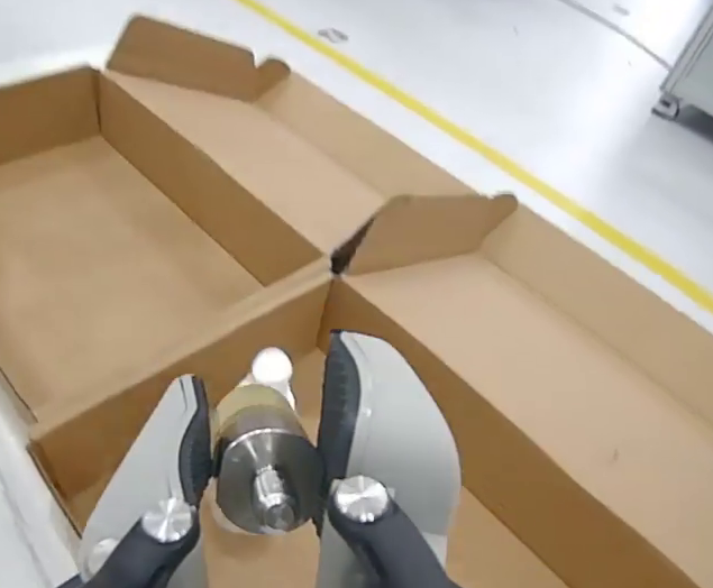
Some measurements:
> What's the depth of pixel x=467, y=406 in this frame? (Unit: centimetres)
32.5
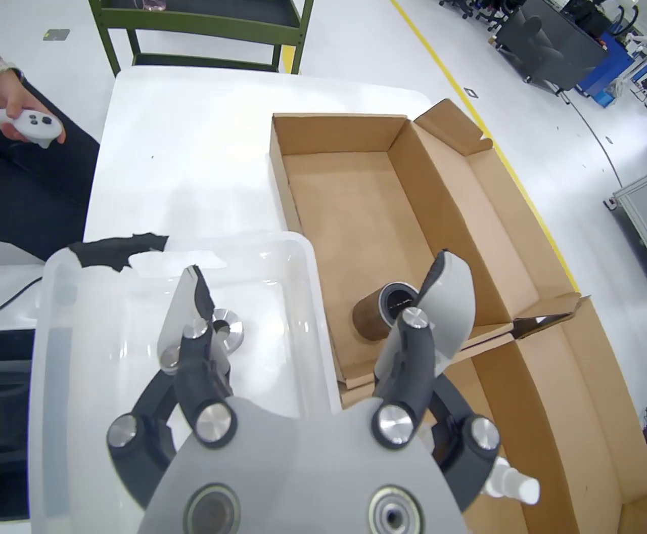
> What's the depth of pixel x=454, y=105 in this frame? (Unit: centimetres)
35.5
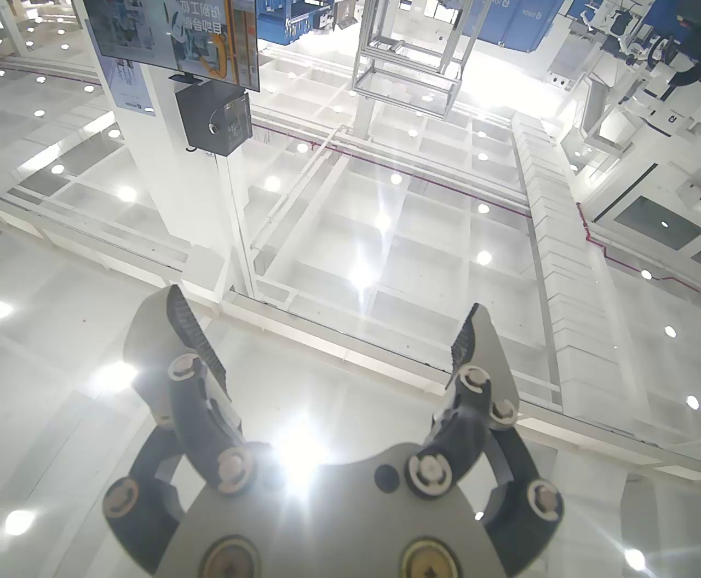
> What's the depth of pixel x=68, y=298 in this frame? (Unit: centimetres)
292.7
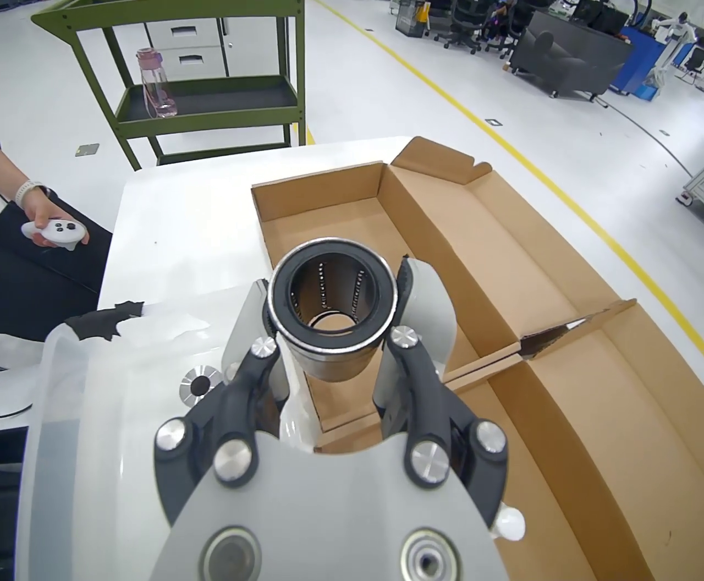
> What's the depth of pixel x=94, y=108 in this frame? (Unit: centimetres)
173.8
